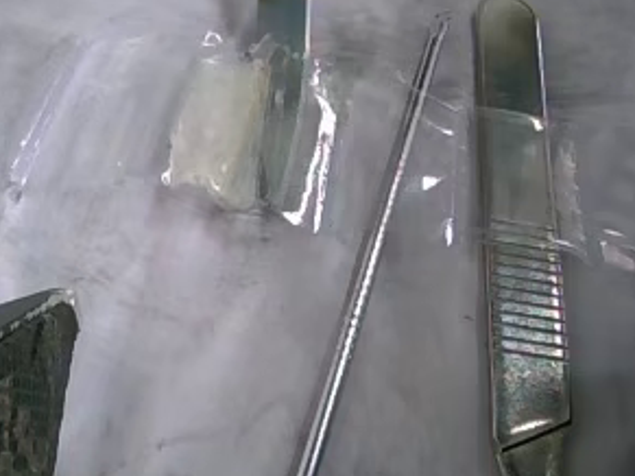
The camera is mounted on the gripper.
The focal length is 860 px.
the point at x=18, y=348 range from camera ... 82 mm
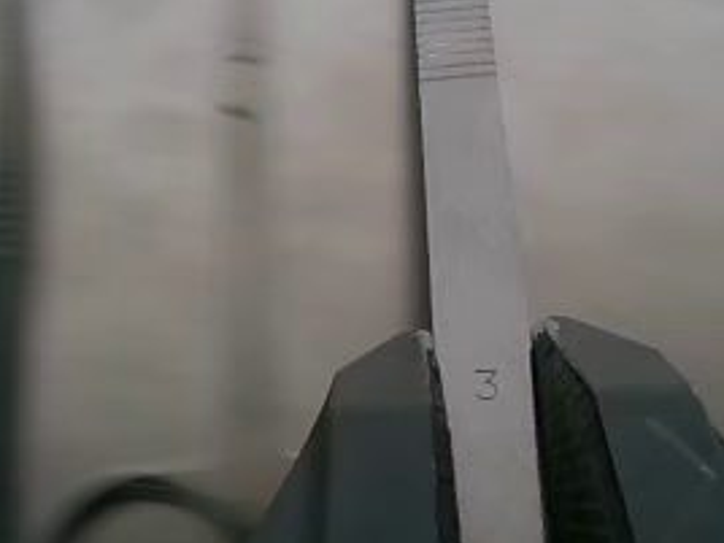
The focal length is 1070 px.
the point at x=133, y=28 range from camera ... 145 mm
